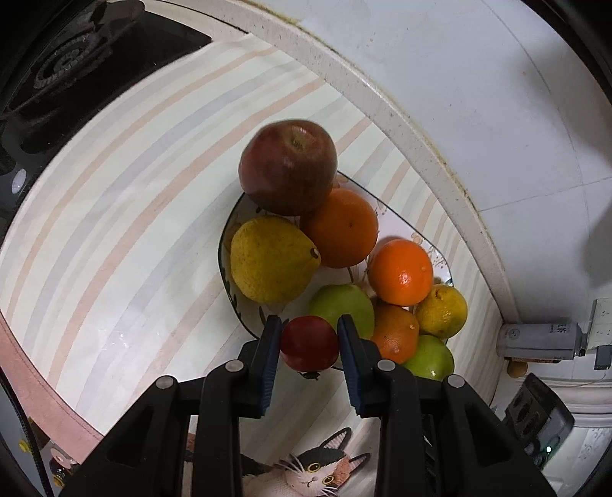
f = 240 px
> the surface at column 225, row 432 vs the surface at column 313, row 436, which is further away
the surface at column 313, row 436
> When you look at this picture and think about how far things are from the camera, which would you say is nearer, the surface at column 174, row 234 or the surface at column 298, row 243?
the surface at column 298, row 243
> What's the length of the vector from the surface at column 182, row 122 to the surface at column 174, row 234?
11.1 cm
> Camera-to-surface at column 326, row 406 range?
20.1 cm
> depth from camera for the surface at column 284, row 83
22.0 cm
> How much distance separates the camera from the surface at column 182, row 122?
17.1 cm
